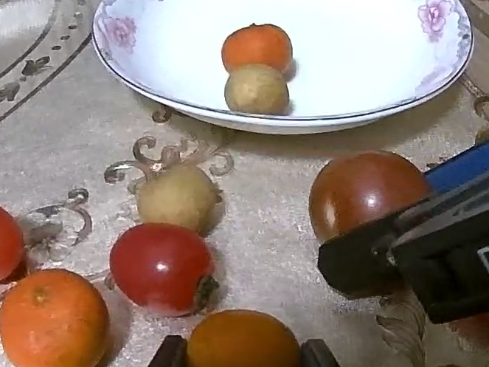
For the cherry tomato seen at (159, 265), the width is 32 millimetres.
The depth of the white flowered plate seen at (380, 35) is 271 millimetres.
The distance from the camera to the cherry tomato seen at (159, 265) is 165 millimetres.
